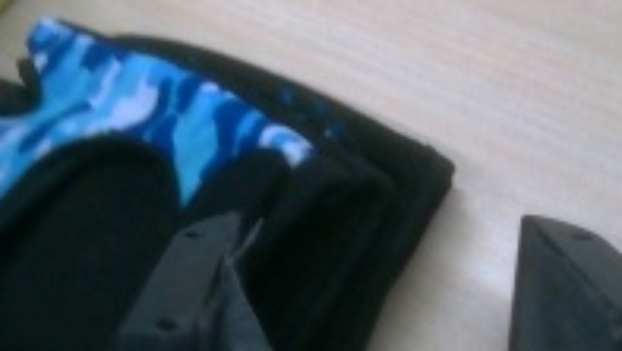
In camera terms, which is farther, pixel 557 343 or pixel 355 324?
pixel 355 324

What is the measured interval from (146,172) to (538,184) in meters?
0.076

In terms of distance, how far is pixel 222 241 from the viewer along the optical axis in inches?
3.51

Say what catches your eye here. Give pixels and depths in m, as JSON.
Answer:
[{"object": "black cuff", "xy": [345, 270], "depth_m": 0.123}]

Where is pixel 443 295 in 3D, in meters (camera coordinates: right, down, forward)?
(0.025, 0.022, 0.126)

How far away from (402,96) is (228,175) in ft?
0.169

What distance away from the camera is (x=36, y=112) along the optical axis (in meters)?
0.158

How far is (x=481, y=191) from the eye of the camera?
0.134 meters

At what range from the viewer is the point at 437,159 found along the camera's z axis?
0.439 ft

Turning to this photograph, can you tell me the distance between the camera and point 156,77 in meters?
0.146

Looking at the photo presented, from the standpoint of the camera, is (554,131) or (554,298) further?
(554,131)

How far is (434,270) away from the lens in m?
0.129

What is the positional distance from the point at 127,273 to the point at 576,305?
0.071 m

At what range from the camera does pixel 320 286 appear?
0.123 m

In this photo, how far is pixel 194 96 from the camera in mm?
137

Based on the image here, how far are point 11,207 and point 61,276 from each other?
2.8cm

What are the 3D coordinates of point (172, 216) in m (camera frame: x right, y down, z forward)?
(-0.023, 0.007, 0.115)

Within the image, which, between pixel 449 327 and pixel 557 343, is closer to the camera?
pixel 557 343
